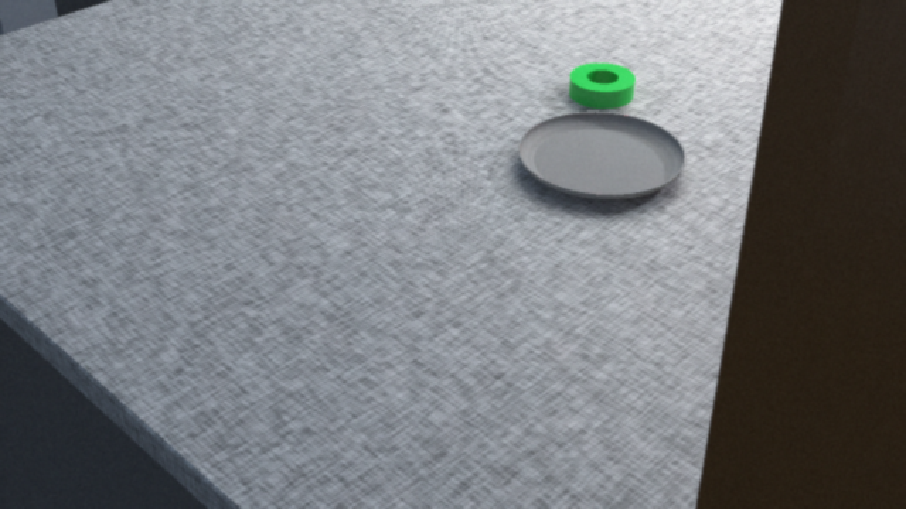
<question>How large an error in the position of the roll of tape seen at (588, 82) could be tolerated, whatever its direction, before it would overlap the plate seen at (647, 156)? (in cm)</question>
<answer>about 3.4 centimetres</answer>
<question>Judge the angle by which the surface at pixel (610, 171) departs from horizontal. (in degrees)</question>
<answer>about 0°</answer>
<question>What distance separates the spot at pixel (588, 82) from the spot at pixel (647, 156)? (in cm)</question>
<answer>about 12.7 centimetres</answer>
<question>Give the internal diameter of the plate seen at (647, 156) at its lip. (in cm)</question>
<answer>about 14.7 centimetres</answer>
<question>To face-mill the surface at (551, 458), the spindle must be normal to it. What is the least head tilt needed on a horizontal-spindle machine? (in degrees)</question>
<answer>about 90°</answer>
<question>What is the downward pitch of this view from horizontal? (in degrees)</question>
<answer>about 35°</answer>
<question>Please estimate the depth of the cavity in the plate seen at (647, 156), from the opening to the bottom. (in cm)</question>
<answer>about 1.2 centimetres</answer>
